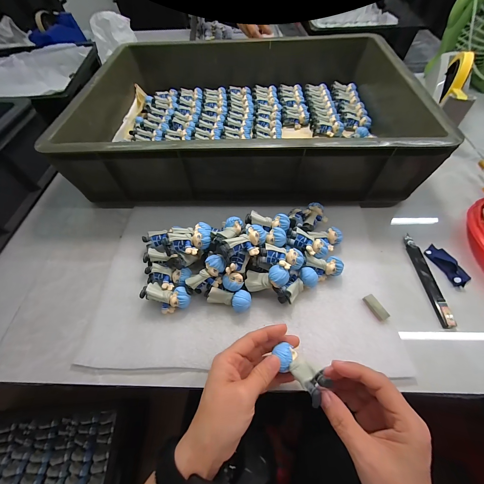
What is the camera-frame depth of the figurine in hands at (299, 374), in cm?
22.8
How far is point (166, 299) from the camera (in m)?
0.299
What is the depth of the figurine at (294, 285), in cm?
31.8
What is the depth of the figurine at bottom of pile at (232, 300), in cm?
31.3
